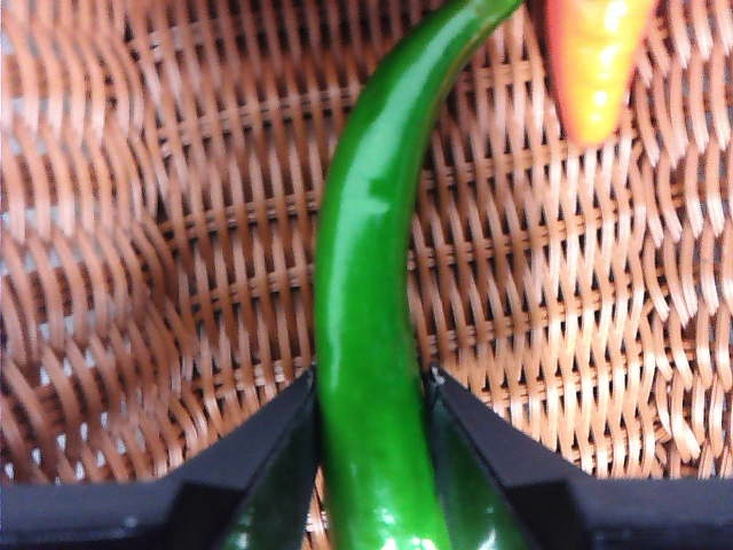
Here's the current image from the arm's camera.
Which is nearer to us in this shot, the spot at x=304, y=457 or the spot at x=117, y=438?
The spot at x=304, y=457.
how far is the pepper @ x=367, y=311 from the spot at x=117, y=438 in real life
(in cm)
6.9 cm.
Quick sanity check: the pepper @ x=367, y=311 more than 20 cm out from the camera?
No.
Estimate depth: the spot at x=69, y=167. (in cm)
11.7 cm.
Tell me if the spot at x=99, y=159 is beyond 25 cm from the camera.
No.
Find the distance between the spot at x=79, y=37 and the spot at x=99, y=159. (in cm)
3.0 cm.
